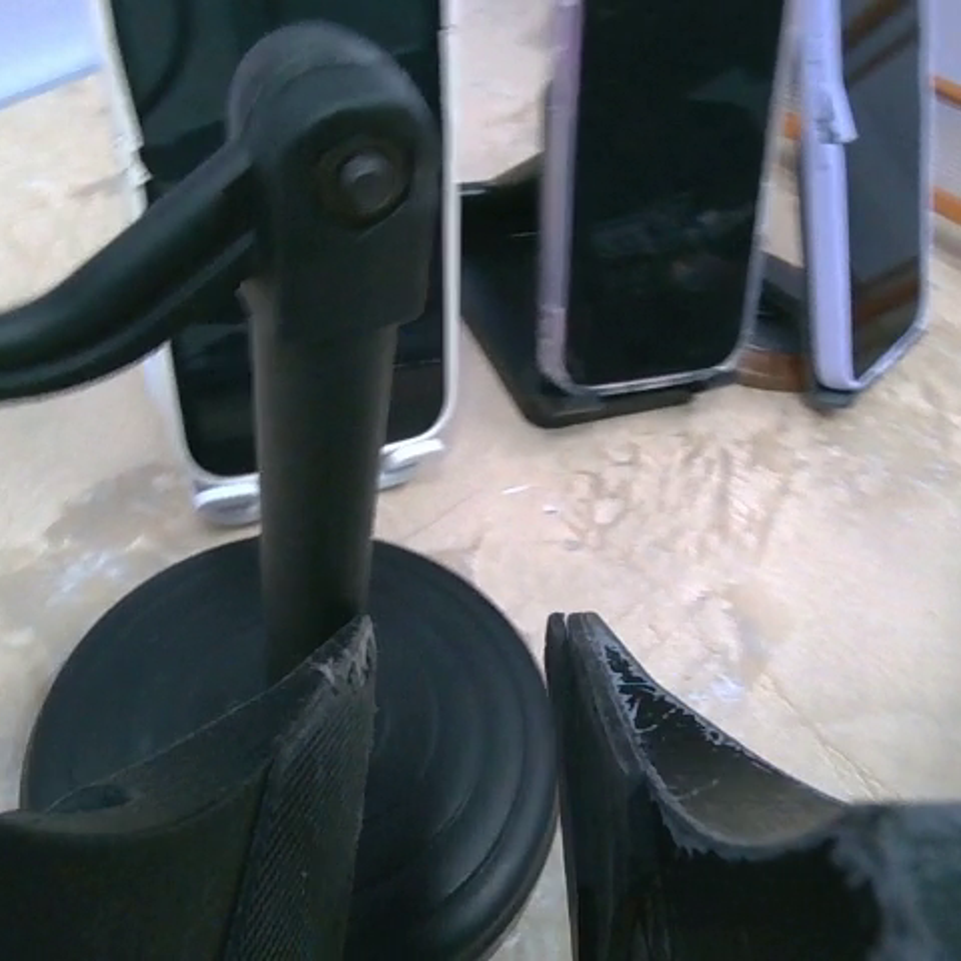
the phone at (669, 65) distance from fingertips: 169mm.
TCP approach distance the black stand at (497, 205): 211mm.
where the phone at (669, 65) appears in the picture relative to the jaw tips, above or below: Above.
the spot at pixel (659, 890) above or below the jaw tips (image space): Below.
